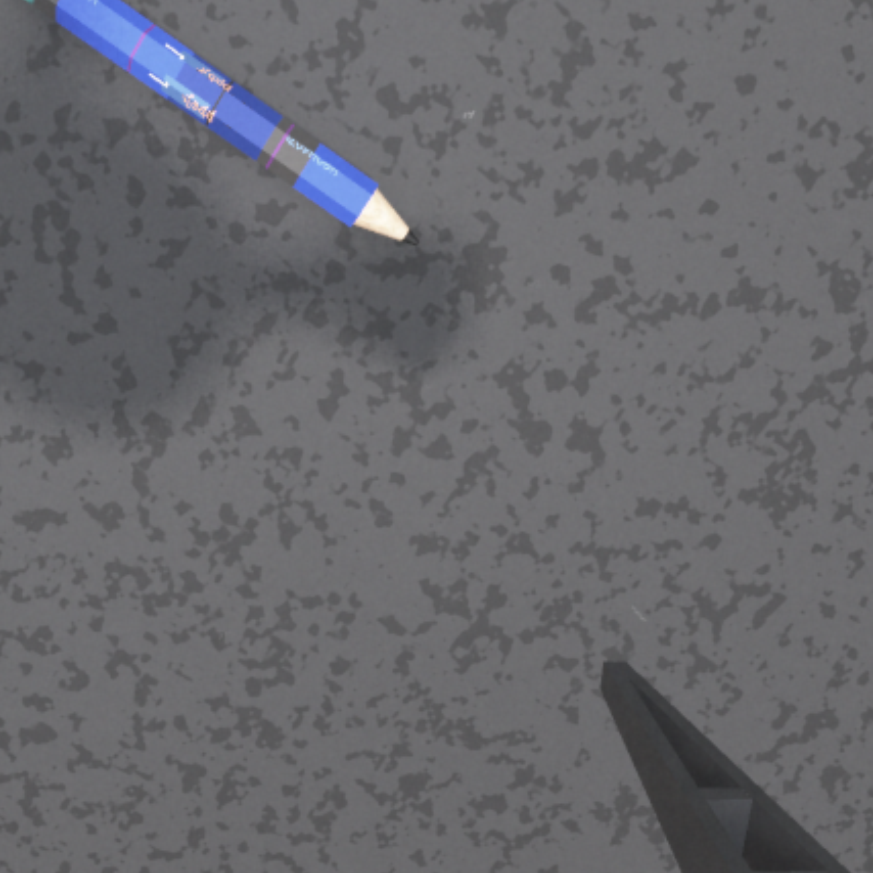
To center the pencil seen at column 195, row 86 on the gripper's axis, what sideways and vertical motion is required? Left 1.6 centimetres / up 7.3 centimetres
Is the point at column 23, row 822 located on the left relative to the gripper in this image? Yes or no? Yes
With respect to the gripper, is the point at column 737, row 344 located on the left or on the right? Right
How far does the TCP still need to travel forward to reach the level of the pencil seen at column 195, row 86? Approx. 10.5 centimetres
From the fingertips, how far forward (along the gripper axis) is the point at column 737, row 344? Approx. 11.4 centimetres
